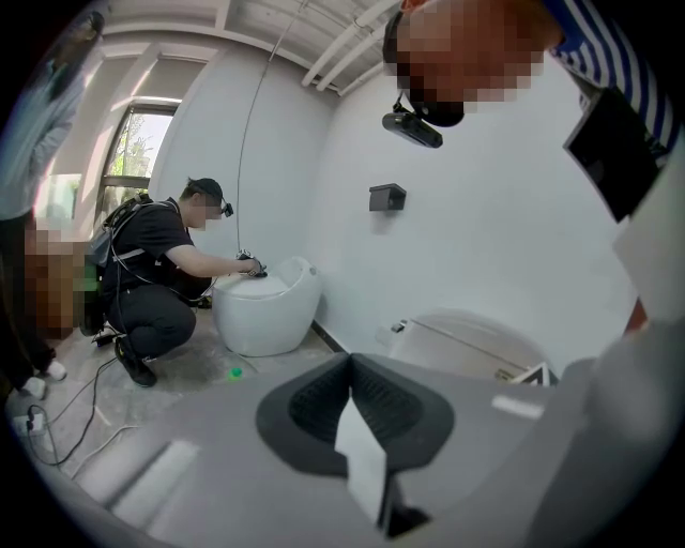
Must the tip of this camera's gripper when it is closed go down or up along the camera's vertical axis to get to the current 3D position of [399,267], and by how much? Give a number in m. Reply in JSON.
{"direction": "up", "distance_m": 0.087}

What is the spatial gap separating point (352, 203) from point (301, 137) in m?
1.124

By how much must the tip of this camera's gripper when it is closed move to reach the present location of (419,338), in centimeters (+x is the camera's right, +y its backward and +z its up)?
(17.2, -25.2, -10.8)

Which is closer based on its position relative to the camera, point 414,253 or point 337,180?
point 414,253

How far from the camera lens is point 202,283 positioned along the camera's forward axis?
84.0cm

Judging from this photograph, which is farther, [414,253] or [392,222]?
[392,222]

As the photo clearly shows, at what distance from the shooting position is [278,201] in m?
1.453

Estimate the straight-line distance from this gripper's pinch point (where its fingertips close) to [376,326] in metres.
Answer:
0.839

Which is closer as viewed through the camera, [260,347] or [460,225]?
[460,225]

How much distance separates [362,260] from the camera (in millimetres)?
1004

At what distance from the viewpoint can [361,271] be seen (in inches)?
39.70

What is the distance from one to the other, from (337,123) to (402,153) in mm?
1155

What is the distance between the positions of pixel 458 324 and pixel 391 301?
1.709 feet

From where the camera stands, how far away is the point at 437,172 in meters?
0.650

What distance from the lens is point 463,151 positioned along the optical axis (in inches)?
21.21

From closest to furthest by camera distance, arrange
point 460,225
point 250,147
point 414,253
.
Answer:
point 460,225, point 414,253, point 250,147

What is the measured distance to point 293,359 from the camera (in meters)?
0.962

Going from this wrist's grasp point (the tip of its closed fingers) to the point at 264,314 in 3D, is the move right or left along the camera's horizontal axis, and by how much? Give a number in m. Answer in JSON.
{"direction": "left", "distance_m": 0.450}

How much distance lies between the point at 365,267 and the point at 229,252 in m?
1.250

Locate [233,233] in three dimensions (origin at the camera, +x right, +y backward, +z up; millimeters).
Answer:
(-1032, -1293, 367)

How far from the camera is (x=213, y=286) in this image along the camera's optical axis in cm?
75.2

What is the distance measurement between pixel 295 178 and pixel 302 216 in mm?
411

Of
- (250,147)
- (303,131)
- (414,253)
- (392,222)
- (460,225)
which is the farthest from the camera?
(303,131)

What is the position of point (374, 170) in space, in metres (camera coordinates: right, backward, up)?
(0.189, -0.964, 0.689)

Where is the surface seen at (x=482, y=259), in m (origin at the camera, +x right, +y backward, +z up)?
(0.530, -0.518, 0.054)

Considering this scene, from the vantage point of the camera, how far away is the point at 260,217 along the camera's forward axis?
4.582ft

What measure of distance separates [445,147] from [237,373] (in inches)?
54.31
